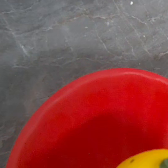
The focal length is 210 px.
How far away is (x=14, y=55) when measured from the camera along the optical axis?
0.518ft

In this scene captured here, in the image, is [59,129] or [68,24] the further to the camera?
[68,24]

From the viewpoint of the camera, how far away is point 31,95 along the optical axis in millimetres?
152

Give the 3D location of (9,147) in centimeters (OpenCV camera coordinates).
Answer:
(-4.0, 3.5, 14.3)

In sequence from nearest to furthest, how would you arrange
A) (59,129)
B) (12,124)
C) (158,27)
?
(59,129) → (12,124) → (158,27)

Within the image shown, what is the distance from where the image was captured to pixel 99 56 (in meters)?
0.161

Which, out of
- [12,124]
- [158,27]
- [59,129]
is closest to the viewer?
[59,129]

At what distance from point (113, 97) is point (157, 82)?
2.4 centimetres

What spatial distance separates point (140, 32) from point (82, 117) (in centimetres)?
9.3

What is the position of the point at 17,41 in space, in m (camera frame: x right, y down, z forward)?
(-0.039, -0.026, 0.161)

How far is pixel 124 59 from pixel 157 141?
0.064 m

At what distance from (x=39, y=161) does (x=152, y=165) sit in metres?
0.052

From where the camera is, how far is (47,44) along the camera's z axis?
6.35 inches

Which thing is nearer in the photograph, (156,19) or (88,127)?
(88,127)

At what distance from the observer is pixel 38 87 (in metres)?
0.153

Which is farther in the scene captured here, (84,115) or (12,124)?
(12,124)

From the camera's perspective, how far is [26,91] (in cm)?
15.2

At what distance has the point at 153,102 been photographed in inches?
4.43

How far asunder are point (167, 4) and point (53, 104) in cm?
13.7

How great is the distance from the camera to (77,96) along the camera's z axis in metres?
0.104

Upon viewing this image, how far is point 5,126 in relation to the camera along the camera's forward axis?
0.146 meters

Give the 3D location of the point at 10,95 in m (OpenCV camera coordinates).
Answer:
(-0.041, 0.007, 0.151)

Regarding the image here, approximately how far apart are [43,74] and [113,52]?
4.9 cm
